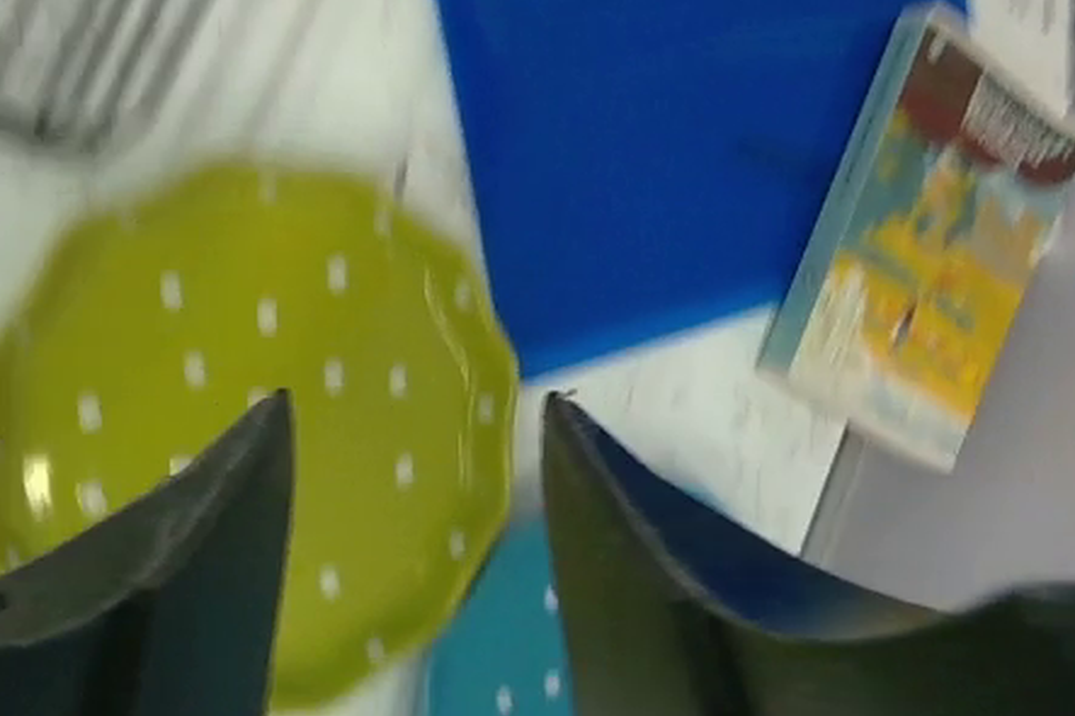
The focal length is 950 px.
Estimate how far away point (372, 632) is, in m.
0.352
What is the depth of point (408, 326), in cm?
36.2
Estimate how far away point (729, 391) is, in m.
0.450
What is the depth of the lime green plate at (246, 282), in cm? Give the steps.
Actual span ≈ 18.9 cm
Opposite edges: (25, 305), (498, 530)
Span in the image = sqrt((498 - 25)^2 + (530 - 305)^2) = 524 px
Depth = focal length * actual span / span in the image = 950 * 18.9 / 524 = 34.3 cm
